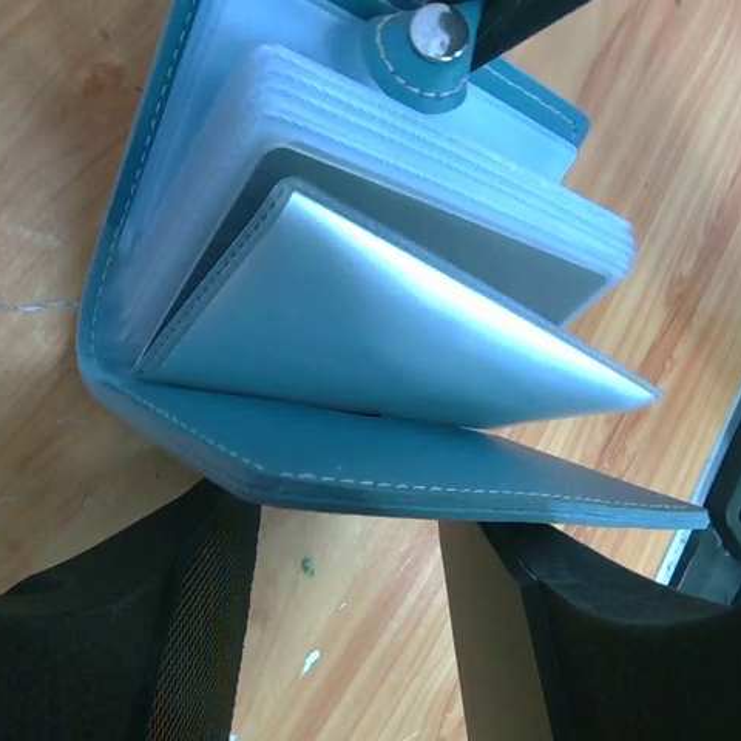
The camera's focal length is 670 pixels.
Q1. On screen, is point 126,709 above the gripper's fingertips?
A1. no

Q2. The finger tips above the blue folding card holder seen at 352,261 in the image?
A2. no

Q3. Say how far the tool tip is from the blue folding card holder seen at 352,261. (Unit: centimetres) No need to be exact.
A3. 6

